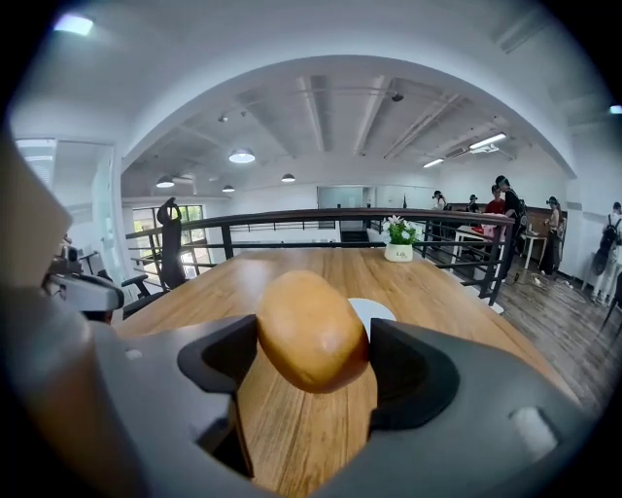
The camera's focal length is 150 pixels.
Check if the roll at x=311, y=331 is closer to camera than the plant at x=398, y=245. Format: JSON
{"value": true}

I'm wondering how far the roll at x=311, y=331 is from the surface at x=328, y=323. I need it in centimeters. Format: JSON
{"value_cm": 1.1}

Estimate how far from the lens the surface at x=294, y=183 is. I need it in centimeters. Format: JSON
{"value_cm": 567.1}

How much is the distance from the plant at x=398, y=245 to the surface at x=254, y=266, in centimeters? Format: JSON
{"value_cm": 65.0}

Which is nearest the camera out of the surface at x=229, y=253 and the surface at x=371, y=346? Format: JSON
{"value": "surface at x=371, y=346"}

